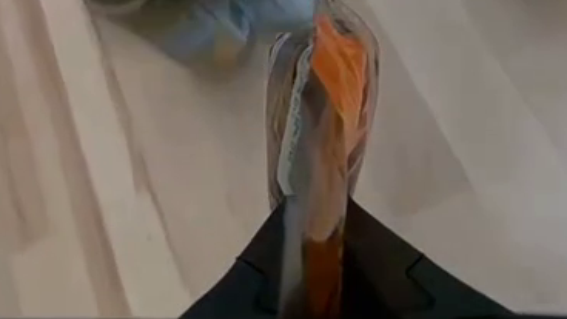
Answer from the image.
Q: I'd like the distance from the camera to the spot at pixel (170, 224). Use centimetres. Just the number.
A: 34.1
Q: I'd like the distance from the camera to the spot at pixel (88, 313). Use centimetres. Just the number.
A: 35.3
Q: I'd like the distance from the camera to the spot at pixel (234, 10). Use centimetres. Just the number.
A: 29.7
